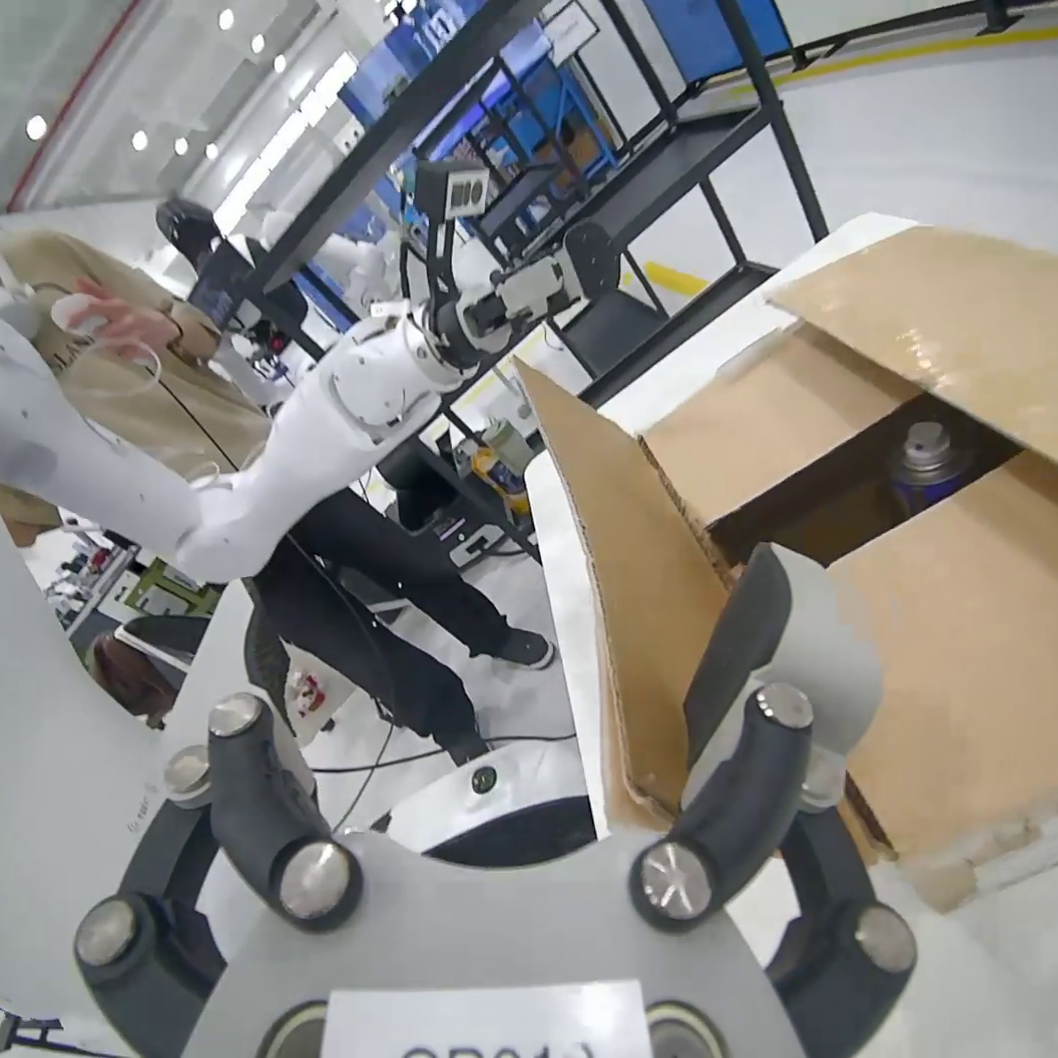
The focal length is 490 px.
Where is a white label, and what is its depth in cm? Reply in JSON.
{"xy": [597, 1019], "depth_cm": 4.9}
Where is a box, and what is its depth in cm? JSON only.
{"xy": [1020, 607], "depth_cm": 16.8}
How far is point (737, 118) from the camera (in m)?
0.73
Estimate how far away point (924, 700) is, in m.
0.17
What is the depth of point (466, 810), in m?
0.79
